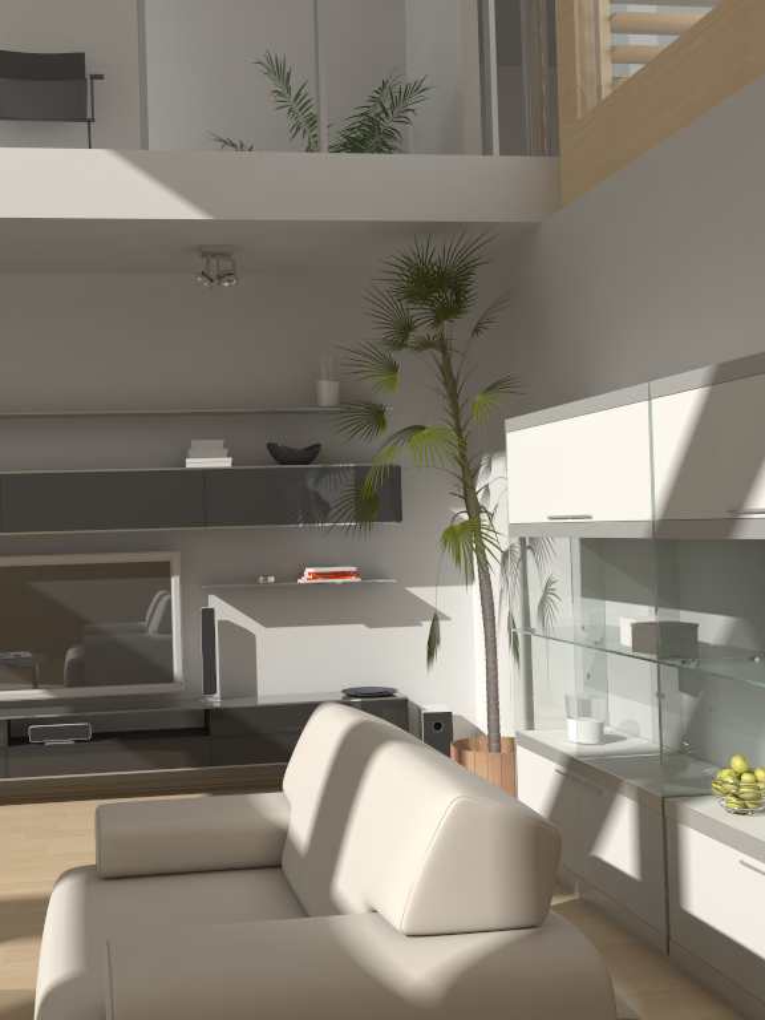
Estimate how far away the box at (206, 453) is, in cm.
608.4
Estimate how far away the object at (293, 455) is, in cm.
614.2
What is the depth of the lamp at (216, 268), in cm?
567.2
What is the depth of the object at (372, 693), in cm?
615.8
